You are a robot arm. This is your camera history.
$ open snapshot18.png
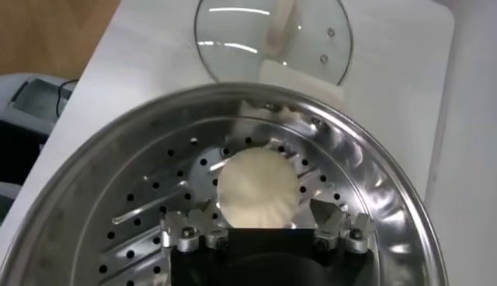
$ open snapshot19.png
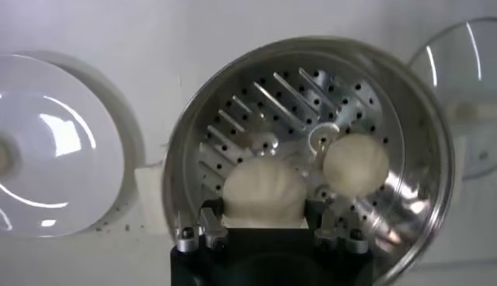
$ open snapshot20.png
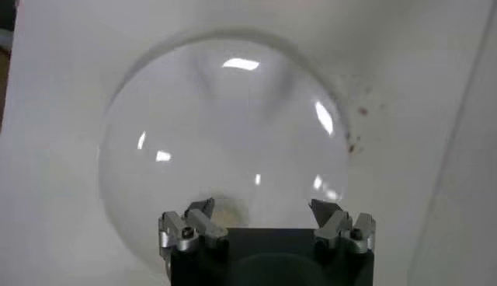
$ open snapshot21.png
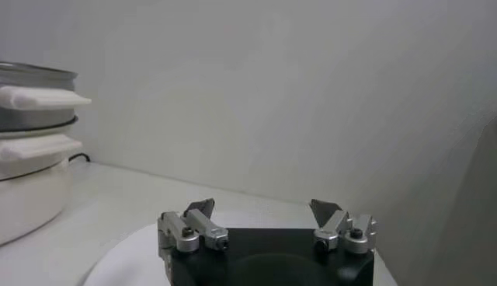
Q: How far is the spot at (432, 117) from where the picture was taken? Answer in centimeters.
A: 53.8 cm
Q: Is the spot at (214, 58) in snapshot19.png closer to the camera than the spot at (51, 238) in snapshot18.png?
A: no
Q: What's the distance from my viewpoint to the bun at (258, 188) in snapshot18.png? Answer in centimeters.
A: 21.2 cm
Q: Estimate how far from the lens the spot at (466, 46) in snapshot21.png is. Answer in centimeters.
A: 50.2 cm
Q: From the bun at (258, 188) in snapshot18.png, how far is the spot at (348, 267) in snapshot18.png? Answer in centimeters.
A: 9.5 cm
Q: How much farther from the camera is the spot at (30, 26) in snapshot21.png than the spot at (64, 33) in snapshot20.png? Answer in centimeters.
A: 30.4 cm
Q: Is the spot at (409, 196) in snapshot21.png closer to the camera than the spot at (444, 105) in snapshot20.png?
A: no
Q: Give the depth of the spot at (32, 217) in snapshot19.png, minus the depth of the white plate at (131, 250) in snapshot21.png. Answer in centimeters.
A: 15.8 cm
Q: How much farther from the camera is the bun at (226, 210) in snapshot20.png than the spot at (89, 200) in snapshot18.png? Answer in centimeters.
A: 13.3 cm
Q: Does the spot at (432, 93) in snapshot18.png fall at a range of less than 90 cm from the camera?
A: yes
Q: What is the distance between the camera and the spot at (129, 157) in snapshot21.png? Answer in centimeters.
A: 63.3 cm
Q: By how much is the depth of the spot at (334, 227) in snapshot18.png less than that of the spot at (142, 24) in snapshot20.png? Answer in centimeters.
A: 14.7 cm
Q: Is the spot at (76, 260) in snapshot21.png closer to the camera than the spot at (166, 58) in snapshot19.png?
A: yes
